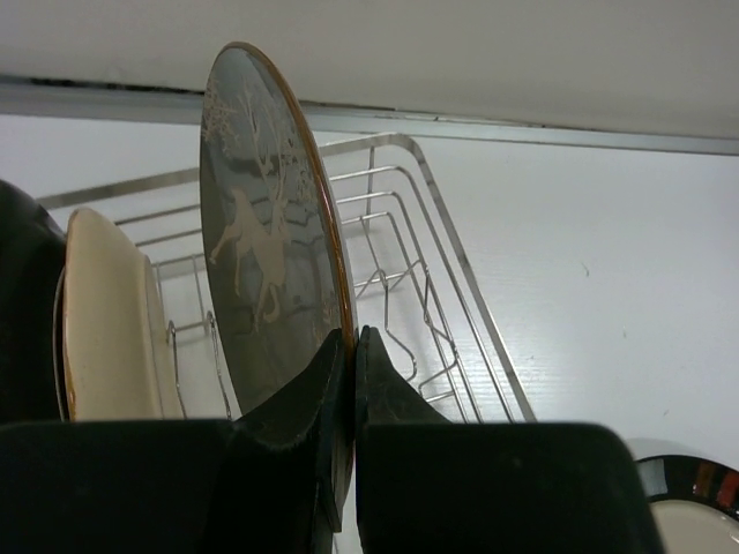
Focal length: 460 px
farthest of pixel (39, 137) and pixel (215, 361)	pixel (39, 137)
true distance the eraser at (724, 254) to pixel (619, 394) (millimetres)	No eraser in view.
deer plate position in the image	(260, 221)
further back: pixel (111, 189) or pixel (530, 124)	pixel (530, 124)
